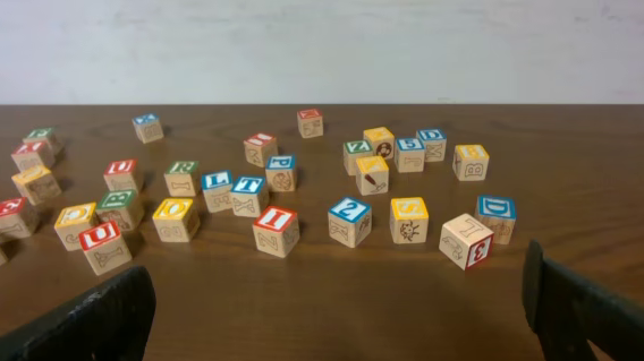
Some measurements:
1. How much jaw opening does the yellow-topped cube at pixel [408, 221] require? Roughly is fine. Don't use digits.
Three centimetres
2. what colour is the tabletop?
the tabletop is dark brown.
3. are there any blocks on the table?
yes, lots of them
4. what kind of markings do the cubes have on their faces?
letters, numbers and little pictures
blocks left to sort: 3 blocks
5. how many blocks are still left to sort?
3 blocks
